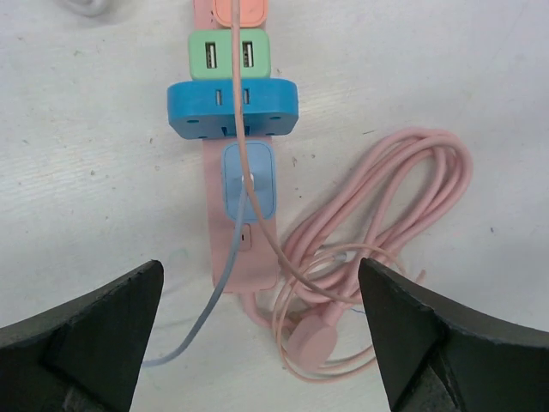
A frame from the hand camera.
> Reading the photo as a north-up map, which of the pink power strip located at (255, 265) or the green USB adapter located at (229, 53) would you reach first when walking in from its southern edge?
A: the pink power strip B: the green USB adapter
A
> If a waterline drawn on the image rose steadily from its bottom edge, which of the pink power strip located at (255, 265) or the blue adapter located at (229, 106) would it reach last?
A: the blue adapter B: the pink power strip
A
